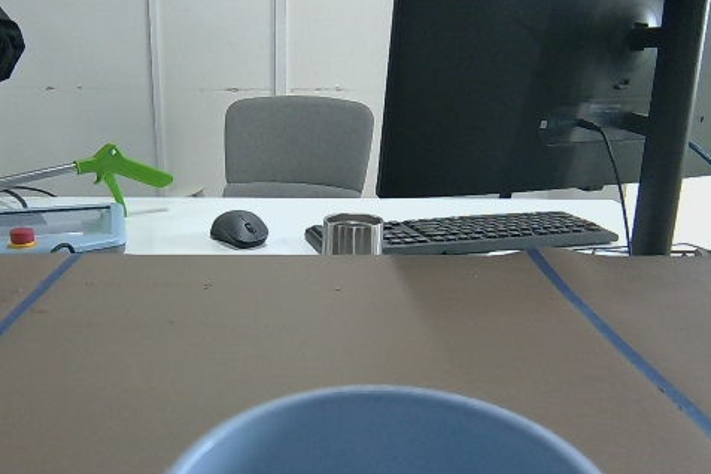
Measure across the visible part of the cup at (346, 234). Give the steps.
Physical span: about 5.4 cm
Edges: (324, 234), (382, 234)
Span in the image = 382 - 324 = 58 px
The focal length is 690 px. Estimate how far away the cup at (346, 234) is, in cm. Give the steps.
Distance = focal length * physical span / span in the image = 690 * 5.4 / 58 = 64.2 cm
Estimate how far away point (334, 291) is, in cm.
52.4
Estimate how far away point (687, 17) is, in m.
0.63
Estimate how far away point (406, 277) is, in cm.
55.6
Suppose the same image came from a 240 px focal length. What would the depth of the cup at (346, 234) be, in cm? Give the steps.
Distance = focal length * physical span / span in the image = 240 * 5.4 / 58 = 22.3 cm
